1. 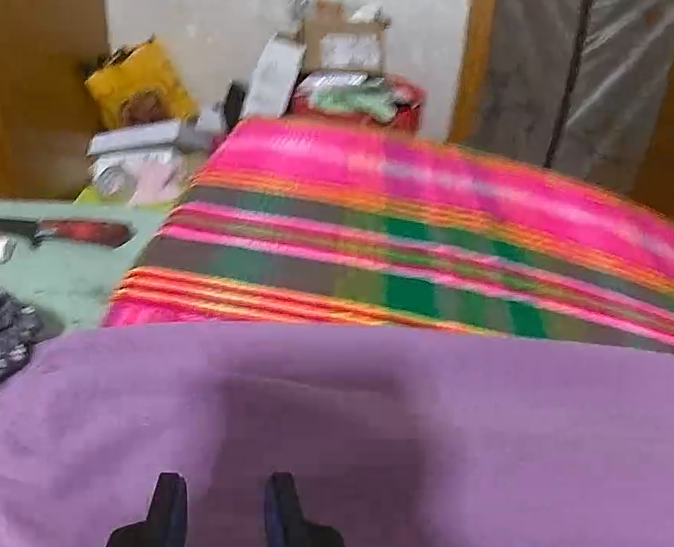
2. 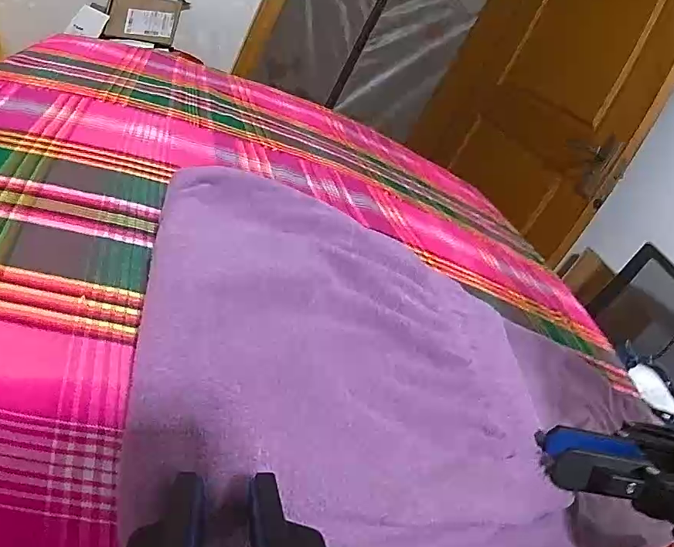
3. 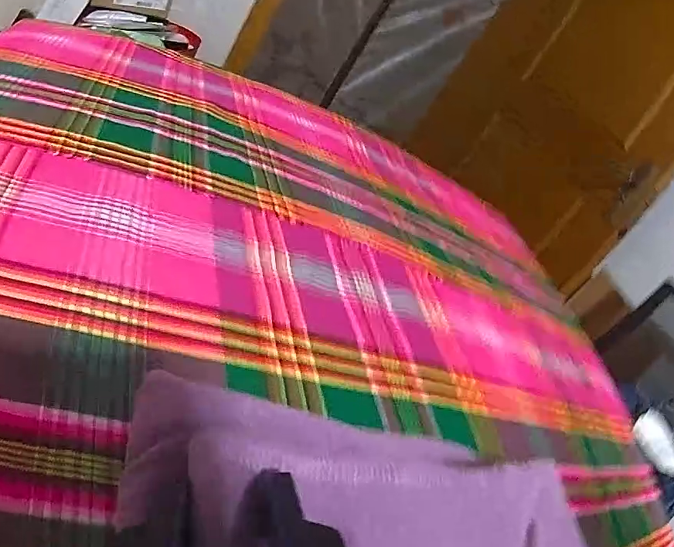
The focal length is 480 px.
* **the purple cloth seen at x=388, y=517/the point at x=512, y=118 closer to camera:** The purple cloth seen at x=388, y=517
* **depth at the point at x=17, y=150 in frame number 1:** 31.4 inches
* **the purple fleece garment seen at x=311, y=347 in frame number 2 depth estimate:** 7.0 inches
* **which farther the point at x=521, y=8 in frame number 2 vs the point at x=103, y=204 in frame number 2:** The point at x=521, y=8 in frame number 2
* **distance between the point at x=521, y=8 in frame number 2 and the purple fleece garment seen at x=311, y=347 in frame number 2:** 72.3 inches
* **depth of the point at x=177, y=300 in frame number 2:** 6.3 inches
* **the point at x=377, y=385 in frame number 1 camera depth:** 7.8 inches
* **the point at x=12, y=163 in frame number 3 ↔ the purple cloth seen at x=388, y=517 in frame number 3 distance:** 9.8 inches
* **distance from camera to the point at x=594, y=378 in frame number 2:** 14.1 inches
